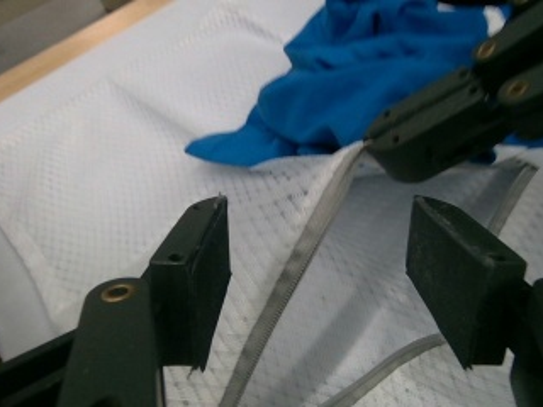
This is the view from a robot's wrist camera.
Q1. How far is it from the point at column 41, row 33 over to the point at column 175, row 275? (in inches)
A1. 85.5 inches

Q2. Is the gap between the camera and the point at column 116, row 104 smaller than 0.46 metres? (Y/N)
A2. Y

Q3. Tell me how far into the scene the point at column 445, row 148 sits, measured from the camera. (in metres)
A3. 0.121 metres

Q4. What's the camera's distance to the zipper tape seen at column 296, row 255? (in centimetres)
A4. 12.3 centimetres

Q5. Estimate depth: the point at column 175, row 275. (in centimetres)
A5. 7.1 centimetres

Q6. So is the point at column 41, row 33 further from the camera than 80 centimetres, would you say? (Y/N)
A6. Y

